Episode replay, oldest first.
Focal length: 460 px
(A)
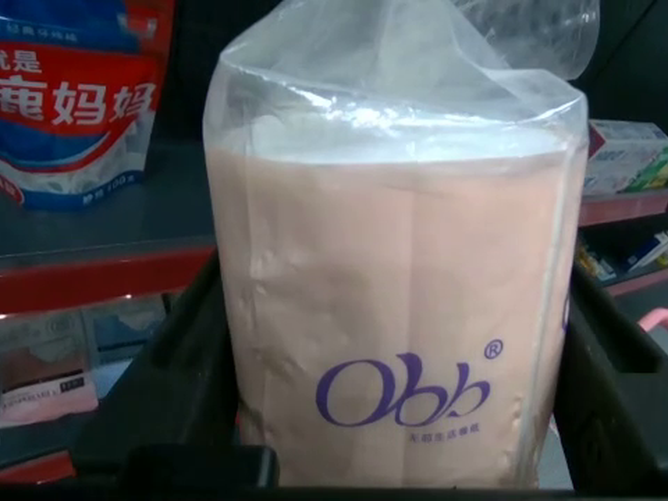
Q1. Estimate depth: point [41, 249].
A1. 343 millimetres.

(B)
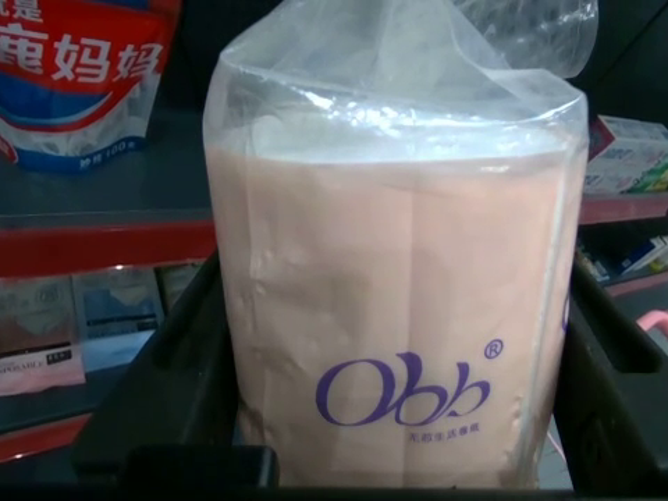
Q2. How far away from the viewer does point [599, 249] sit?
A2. 1309 millimetres.

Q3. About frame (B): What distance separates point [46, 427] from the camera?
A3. 609 millimetres.

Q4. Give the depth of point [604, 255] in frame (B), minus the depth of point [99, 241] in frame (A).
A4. 935 millimetres.

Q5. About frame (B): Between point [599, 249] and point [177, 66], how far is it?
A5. 1281 millimetres.

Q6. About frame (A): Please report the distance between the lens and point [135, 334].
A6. 683 millimetres.

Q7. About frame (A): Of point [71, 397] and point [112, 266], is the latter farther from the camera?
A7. No.

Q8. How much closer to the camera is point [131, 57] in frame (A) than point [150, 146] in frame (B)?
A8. 91 millimetres.

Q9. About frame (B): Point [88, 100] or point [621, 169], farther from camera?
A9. Point [621, 169].

